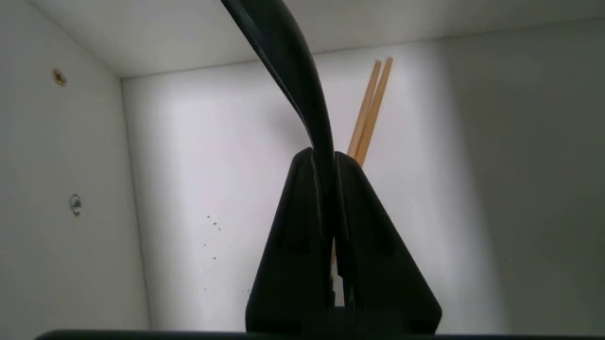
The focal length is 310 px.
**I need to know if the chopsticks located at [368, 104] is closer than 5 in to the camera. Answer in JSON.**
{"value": false}

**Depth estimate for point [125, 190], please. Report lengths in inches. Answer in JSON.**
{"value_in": 7.8}

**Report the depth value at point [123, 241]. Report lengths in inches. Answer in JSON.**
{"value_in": 7.3}

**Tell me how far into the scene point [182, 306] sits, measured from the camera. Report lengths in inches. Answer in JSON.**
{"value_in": 7.9}

